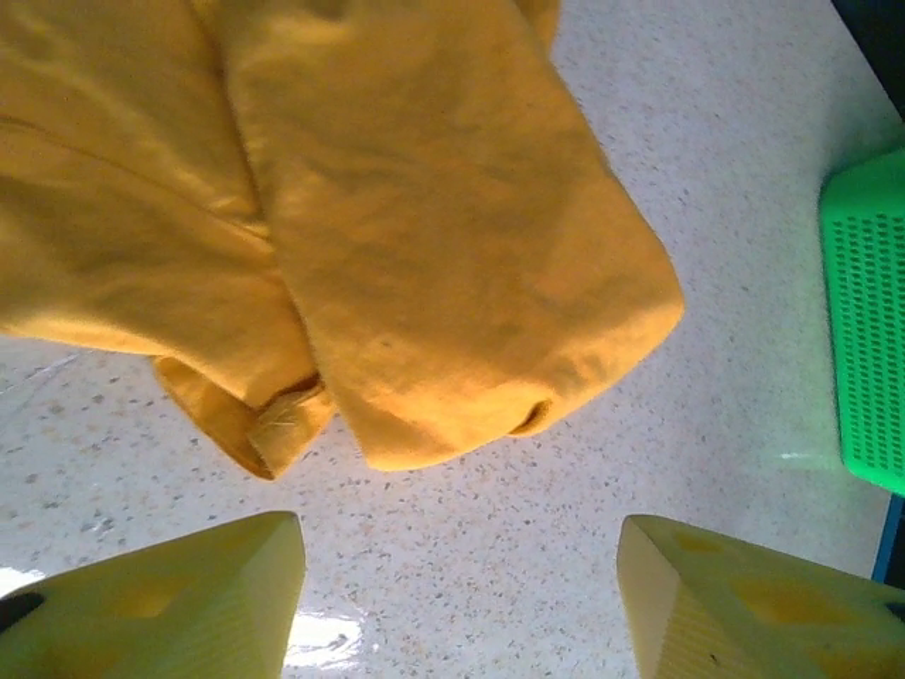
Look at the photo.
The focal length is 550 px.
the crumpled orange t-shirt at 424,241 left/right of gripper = left
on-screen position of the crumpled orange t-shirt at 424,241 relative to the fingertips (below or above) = above
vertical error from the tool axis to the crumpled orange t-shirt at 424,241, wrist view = up: 3 millimeters
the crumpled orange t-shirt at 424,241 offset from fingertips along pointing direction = 162 millimeters
